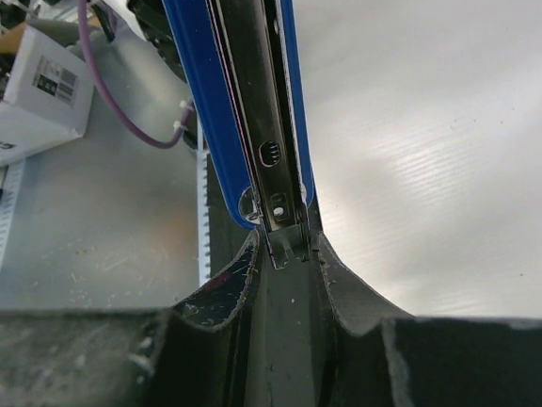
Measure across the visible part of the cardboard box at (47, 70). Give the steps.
Physical span ≈ 18.2 cm
Opposite edges: (47, 21), (47, 149)
Span in the image = 149 - 21 = 128 px
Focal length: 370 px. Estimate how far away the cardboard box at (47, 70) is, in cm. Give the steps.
Depth = focal length · physical span / span in the image = 370 · 18.2 / 128 = 52.6 cm
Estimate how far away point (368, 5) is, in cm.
38.7
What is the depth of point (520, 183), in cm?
26.2
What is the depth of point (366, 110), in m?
0.341
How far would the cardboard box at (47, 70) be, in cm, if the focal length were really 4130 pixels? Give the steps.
Depth = focal length · physical span / span in the image = 4130 · 18.2 / 128 = 587.2 cm
